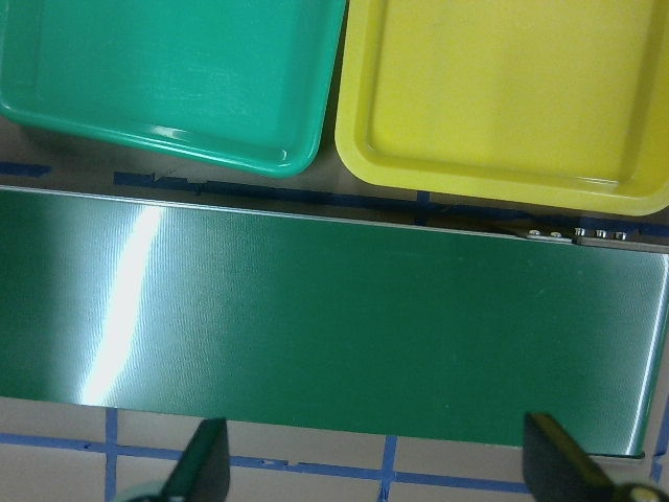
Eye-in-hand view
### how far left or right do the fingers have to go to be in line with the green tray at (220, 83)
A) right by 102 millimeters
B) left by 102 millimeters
B

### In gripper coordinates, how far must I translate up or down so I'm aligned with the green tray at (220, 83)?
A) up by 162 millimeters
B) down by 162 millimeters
A

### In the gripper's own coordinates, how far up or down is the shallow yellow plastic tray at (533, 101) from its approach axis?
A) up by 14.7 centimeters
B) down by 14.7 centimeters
A

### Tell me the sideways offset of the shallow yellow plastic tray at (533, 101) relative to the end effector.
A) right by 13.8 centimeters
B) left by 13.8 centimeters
A

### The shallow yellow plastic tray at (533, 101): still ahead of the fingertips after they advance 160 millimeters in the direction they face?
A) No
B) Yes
B

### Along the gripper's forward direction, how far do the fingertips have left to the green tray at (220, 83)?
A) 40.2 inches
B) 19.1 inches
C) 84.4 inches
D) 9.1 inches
D

